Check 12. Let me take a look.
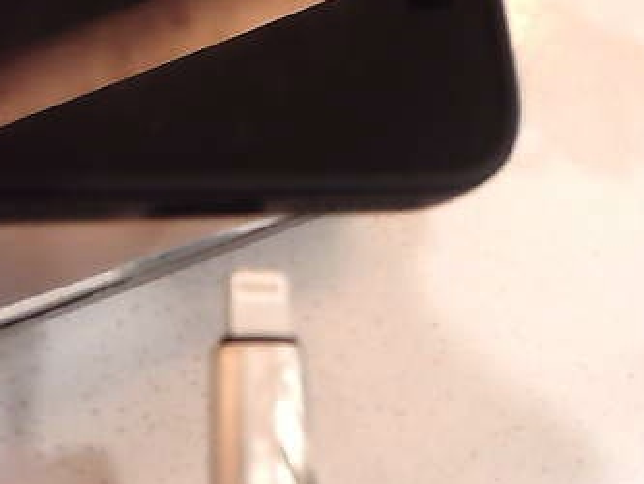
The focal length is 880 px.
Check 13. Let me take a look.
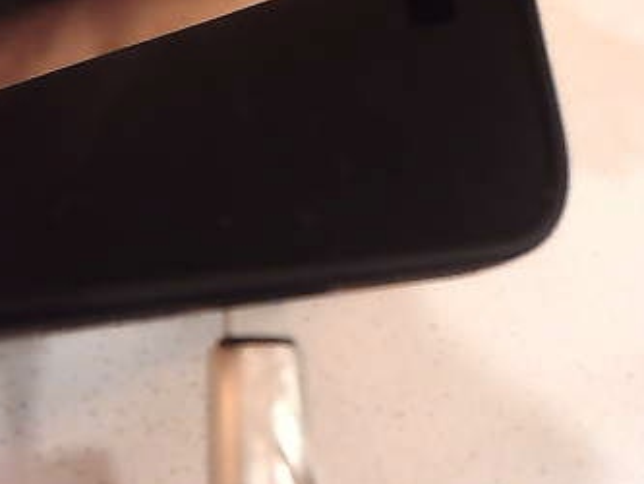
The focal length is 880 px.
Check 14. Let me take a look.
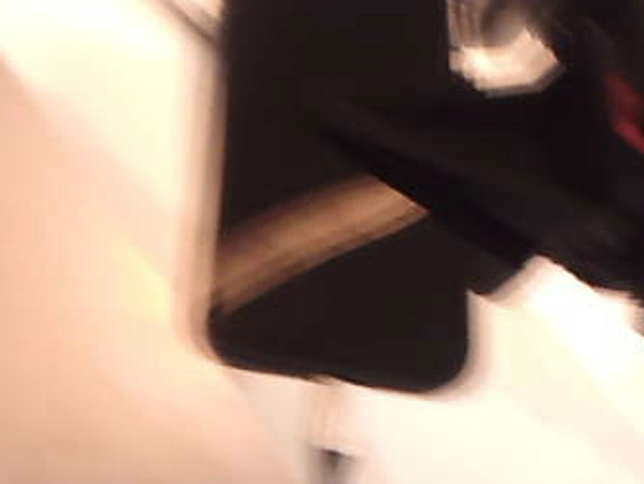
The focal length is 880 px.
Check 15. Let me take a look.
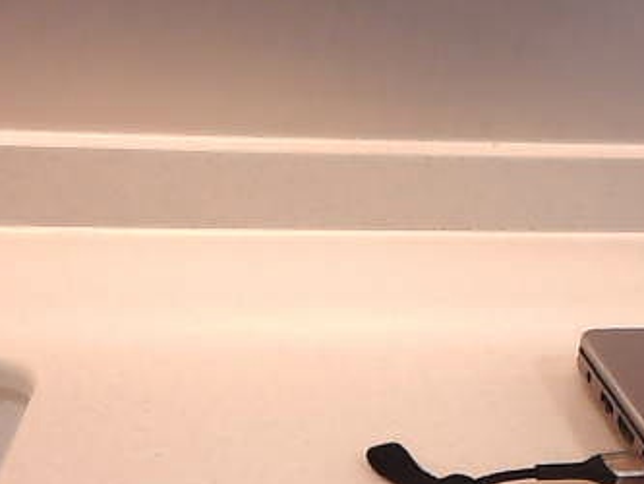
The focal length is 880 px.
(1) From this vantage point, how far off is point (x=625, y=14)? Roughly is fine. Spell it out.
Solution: Twenty inches.
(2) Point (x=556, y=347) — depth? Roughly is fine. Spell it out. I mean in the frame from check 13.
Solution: Eleven inches.
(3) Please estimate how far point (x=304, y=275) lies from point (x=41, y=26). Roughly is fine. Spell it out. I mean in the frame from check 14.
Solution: Eleven inches.
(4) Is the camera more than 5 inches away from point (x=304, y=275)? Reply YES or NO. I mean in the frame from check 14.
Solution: YES.
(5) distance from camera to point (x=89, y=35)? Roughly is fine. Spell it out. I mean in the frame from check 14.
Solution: Eighteen inches.
